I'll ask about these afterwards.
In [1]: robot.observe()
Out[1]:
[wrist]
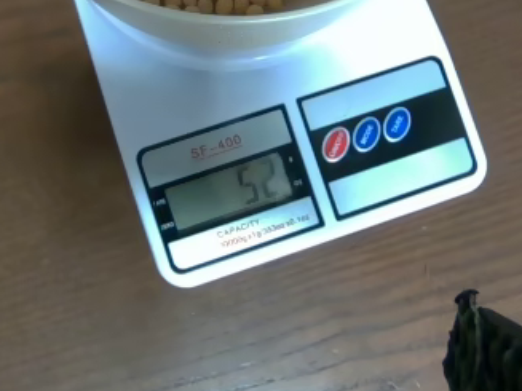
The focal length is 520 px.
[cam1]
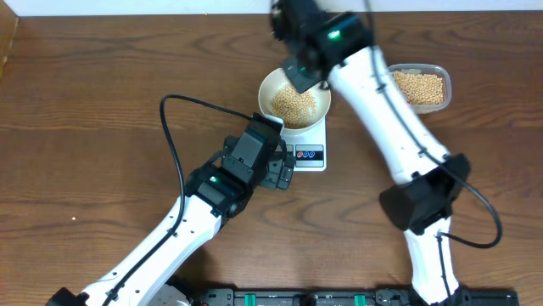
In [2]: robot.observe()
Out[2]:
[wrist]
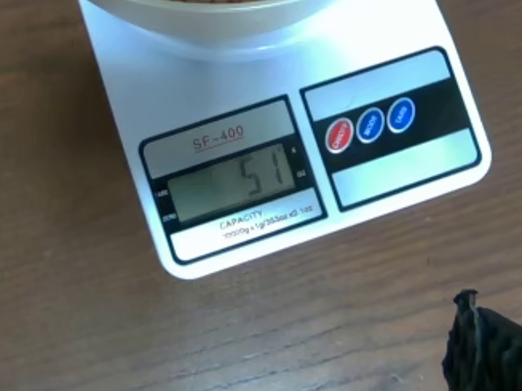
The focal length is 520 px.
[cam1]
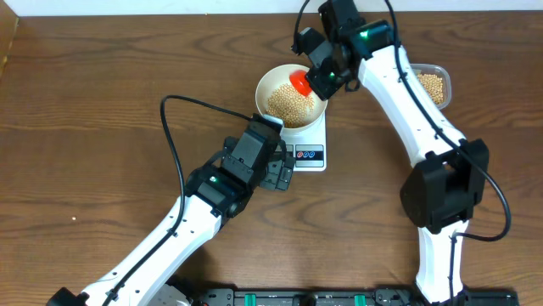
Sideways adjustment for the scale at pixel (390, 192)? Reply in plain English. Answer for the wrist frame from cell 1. 0.081 metres to the right, roughly.
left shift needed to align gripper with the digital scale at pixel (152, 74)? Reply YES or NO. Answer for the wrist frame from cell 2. YES
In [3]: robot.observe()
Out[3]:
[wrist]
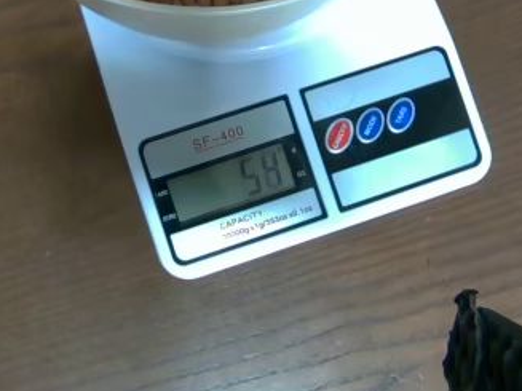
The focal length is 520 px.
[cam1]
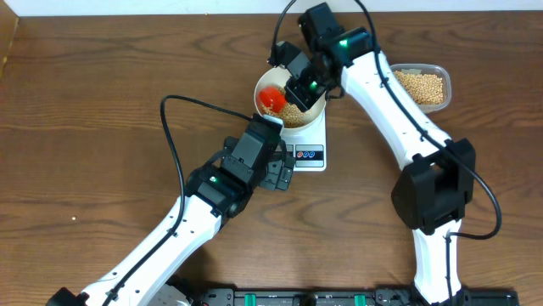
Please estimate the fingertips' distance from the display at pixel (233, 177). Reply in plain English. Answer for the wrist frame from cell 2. Around 0.127 metres, I'd say.
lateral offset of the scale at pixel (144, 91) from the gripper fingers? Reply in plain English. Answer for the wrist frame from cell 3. My estimate is 0.025 metres to the left.
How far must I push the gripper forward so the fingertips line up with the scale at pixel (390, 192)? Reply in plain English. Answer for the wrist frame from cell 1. About 0.123 metres, forward only.
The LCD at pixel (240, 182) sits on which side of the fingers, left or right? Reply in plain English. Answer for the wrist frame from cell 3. That's right.
